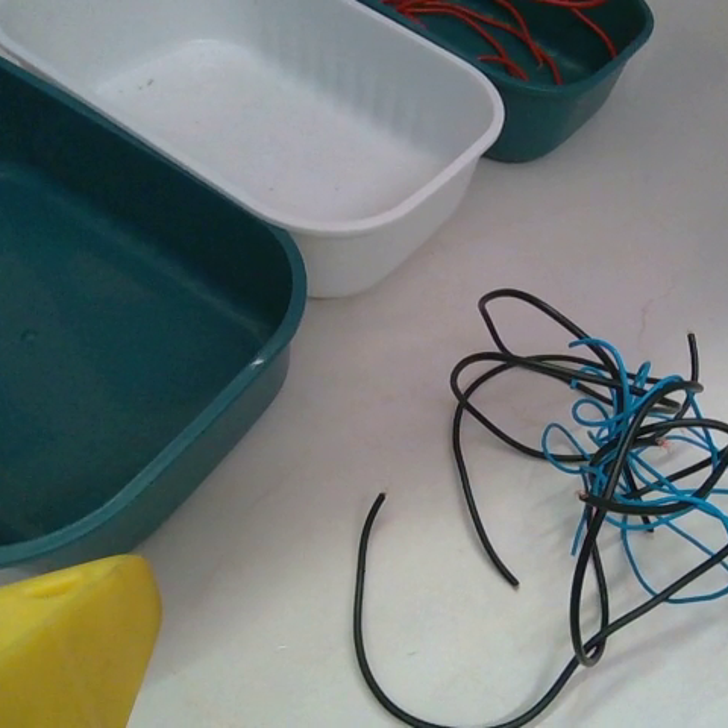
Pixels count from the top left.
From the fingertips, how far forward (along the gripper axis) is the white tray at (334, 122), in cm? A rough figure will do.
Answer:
34 centimetres
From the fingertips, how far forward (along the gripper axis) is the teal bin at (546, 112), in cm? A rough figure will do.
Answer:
30 centimetres
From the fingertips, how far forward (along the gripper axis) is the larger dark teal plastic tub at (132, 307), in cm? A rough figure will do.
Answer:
20 centimetres
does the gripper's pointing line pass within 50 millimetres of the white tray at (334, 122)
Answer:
No
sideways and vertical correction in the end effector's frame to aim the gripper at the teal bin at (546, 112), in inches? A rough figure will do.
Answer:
2 inches right, then 2 inches up
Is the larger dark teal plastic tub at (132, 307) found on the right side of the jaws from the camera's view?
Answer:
No
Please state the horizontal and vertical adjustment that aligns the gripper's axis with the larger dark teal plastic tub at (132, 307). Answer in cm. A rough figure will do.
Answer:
15 centimetres left, then 3 centimetres down
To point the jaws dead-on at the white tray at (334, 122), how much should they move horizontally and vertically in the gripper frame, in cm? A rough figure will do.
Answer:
7 centimetres left, then 5 centimetres up
